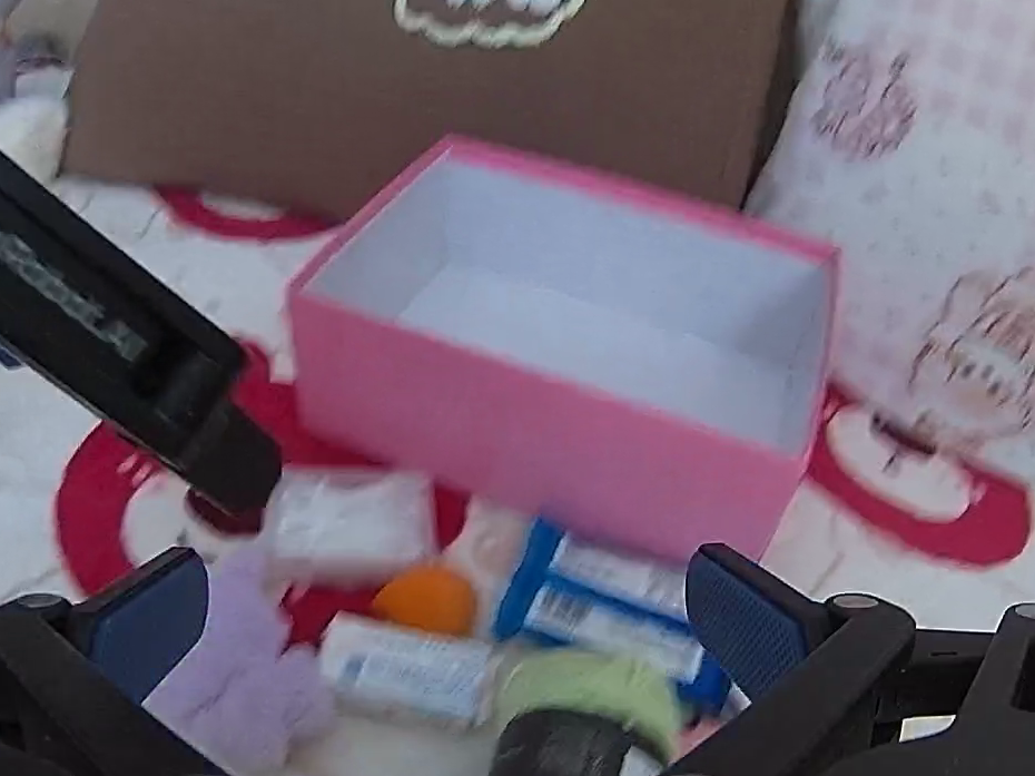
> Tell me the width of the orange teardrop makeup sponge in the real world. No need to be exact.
3 cm
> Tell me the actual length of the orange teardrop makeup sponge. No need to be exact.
5 cm
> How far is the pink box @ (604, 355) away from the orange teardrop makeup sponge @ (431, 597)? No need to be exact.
24 cm
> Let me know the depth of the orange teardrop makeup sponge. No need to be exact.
40 cm
